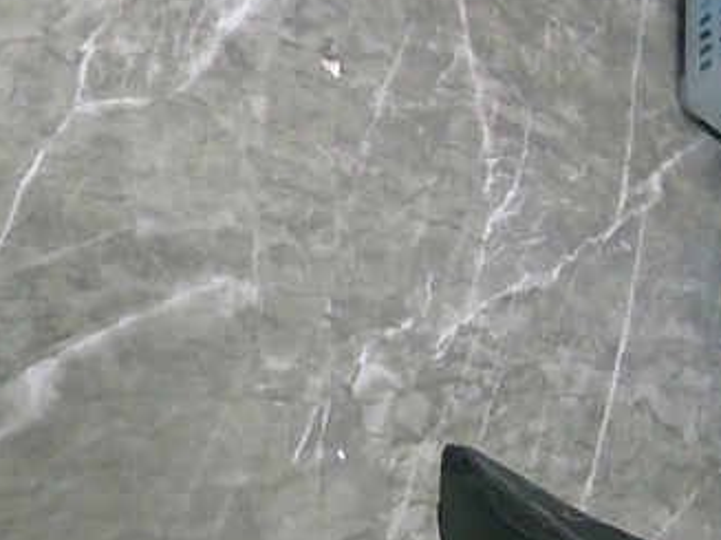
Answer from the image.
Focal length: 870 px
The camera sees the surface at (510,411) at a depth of 15 in.
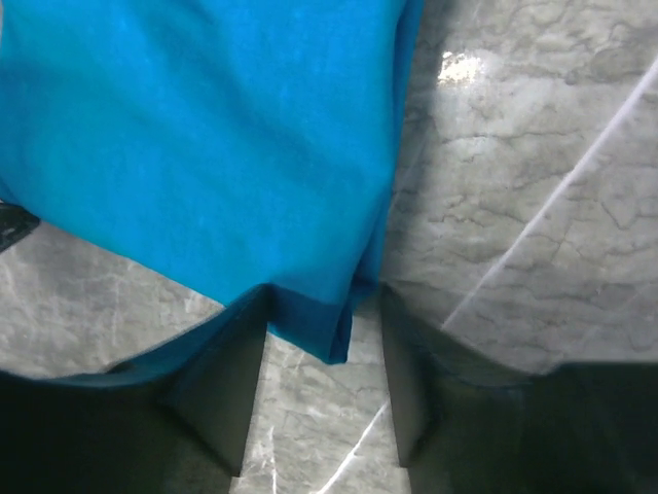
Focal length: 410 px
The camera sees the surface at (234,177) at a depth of 5 in.
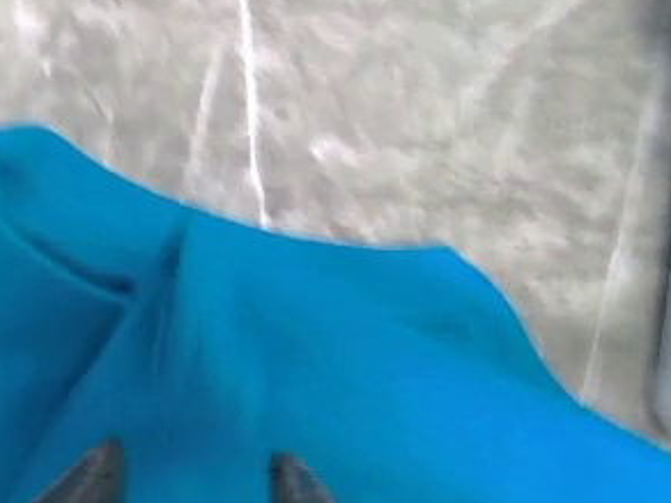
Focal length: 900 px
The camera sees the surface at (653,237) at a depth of 16 in.
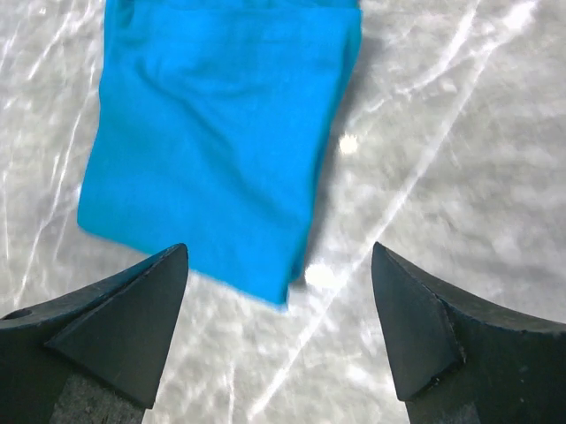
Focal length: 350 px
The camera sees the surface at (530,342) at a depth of 2 in.
